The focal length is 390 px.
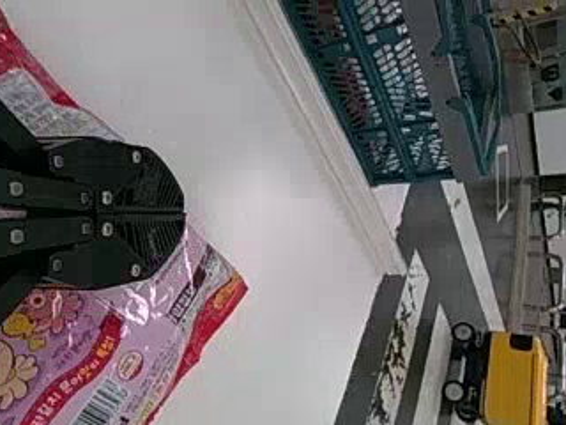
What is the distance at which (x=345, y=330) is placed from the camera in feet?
1.622

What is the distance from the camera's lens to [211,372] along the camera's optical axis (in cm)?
32.3

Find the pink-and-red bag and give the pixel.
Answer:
(138, 340)

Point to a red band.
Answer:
(94,349)

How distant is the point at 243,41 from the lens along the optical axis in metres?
0.364

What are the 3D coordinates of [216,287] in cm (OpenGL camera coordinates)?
(-5.3, -6.0, -31.1)

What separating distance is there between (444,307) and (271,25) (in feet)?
11.038

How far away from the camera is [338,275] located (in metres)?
0.482

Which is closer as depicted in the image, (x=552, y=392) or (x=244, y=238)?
(x=244, y=238)

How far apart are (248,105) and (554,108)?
34.342 feet

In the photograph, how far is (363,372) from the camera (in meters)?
2.080

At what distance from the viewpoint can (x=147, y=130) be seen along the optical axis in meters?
0.287

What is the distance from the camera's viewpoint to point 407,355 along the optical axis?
257.3 centimetres

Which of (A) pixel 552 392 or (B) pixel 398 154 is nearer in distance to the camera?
(B) pixel 398 154

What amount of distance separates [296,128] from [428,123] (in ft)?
0.510

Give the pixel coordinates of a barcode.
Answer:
[103,404]

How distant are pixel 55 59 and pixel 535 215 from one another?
931.3 cm

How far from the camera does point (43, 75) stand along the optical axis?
0.225 meters

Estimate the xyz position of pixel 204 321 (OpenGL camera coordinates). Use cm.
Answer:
(-6.0, -8.4, -30.1)

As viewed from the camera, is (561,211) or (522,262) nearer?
(522,262)
